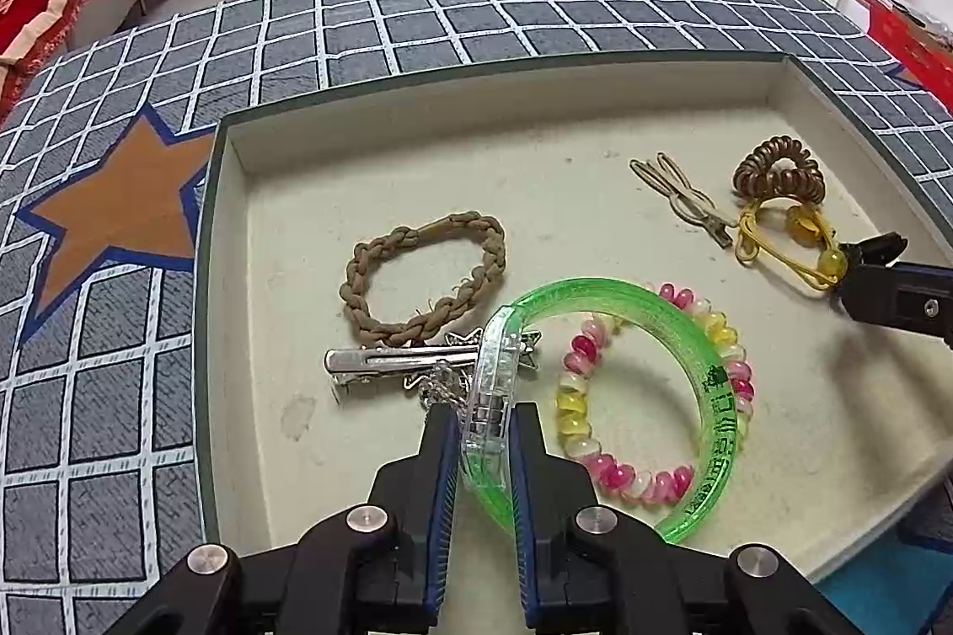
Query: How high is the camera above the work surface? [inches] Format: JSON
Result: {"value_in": 5.8}
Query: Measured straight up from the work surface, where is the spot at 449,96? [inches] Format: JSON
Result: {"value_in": 0.9}
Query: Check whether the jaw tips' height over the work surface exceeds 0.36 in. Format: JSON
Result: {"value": true}
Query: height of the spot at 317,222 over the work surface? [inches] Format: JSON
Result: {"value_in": 0.0}
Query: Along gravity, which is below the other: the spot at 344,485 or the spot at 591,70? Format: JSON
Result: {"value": "spot at 344,485"}
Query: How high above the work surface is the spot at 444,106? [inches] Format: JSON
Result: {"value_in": 0.8}
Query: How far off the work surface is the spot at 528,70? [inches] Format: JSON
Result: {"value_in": 1.2}
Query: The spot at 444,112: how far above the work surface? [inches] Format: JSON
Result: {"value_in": 0.7}
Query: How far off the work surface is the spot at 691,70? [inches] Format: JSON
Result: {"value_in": 1.0}
